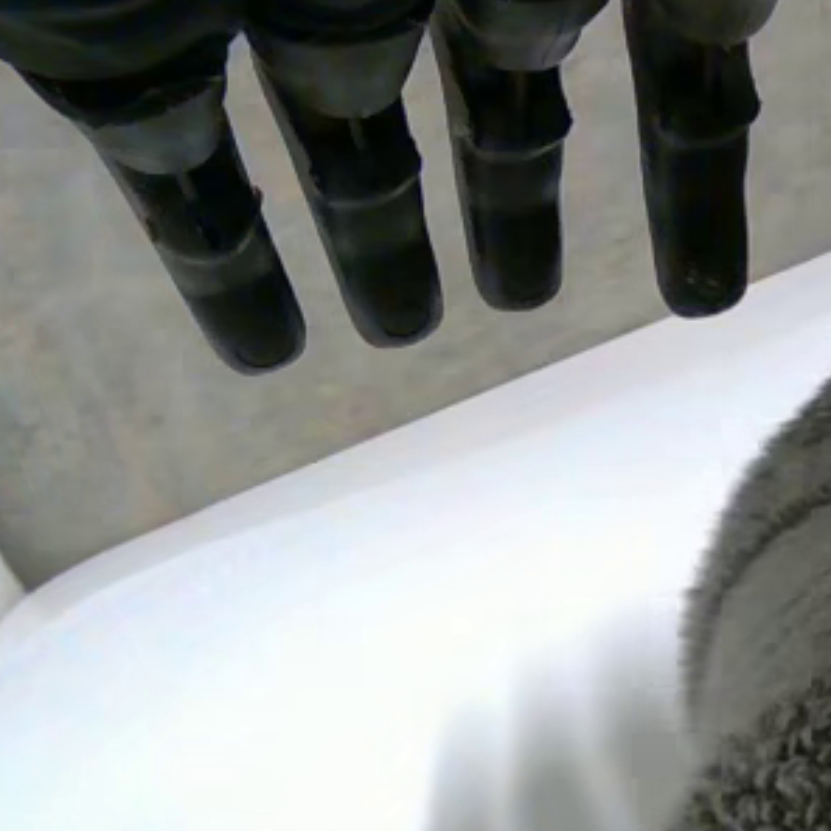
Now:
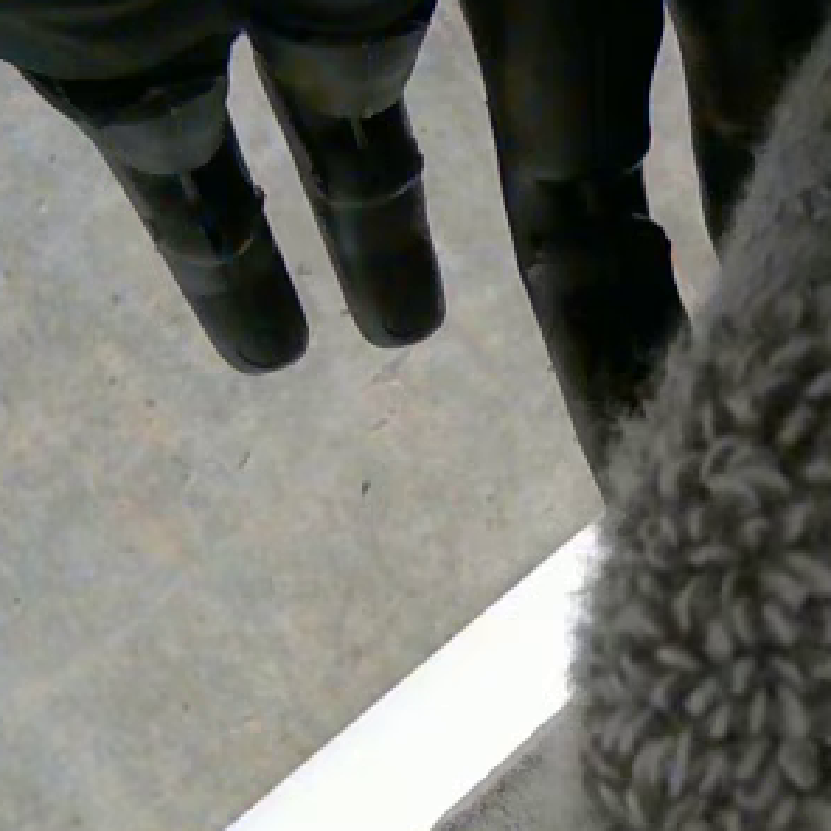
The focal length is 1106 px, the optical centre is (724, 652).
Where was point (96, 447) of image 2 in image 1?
hidden
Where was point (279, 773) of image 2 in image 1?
[346, 440]
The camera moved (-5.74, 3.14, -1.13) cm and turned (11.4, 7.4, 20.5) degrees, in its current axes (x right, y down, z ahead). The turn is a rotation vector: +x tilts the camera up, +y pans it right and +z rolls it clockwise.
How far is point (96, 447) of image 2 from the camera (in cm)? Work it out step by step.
Same point in image 1: hidden, so can't triangulate
Estimated depth ≈ 58.0 cm
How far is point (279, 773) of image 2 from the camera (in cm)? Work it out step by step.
Same point in image 1: (346, 440)
Lens distortion: small
With the camera's turn undone = (346, 440) rotated by (-11.4, -7.4, -20.5) degrees = (169, 831)
Parallax in x = 169 - 279 = -110 px
Pixels from centre = 169 - 724 = -555 px
Depth = (focal length × move right - pixels from centre × move ahead) / parallax = (1106 × (-5.74) - (-555) × (-1.13)) / (-110) = (-6348.44 - 627.15) / (-110) = -6975.59 / (-110) = 63.4 cm
